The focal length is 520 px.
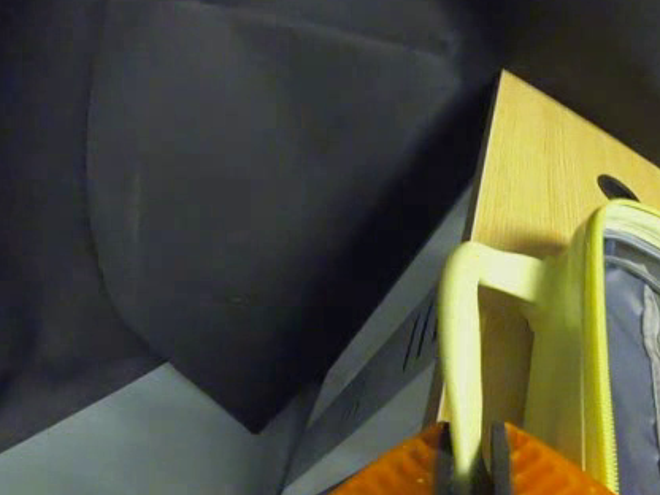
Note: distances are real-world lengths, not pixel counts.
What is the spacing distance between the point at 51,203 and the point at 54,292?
157 millimetres

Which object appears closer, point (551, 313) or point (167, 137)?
point (551, 313)

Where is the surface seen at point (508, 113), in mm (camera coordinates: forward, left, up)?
(427, -158, 140)

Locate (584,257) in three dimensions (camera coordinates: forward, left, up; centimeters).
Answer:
(19.4, -10.6, -0.6)

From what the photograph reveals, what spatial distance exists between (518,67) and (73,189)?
50.4 centimetres

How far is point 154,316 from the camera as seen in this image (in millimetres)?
666

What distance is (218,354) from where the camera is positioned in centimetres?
72.0

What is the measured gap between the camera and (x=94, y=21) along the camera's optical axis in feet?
1.242

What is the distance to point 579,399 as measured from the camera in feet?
0.485

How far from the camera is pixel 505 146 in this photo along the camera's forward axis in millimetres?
381

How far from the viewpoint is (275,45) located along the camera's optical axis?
1.432 feet

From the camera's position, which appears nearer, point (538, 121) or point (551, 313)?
point (551, 313)

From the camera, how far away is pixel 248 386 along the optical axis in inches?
30.52

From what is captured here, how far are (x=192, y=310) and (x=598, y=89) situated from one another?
1.902 feet

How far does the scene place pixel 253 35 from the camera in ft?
1.395

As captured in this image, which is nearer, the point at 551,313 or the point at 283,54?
the point at 551,313

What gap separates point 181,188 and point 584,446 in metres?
0.476

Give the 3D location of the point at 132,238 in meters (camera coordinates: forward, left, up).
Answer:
(0.564, 0.234, 0.009)

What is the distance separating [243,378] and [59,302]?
30.7cm

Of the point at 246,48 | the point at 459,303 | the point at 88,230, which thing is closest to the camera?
the point at 459,303

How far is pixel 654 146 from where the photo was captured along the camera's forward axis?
48.7cm

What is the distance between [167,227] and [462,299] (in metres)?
0.463

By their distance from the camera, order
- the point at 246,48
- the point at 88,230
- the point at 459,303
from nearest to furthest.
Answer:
1. the point at 459,303
2. the point at 246,48
3. the point at 88,230
